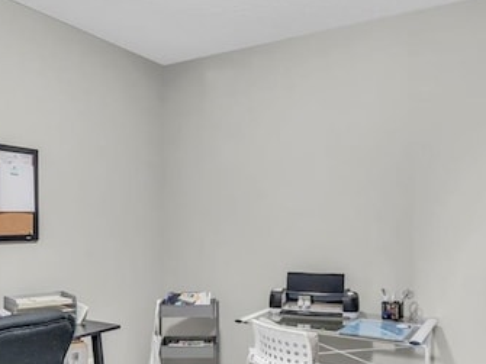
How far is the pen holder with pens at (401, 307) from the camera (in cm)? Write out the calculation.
Edges: (380, 305), (418, 305)
Actual size ≈ 23.3 cm
Size in the image = 418 - 380 = 38 px
Focal length ≈ 480 px
Depth = focal length * actual size / size in the image = 480 * 23.3 / 38 = 294.3 cm
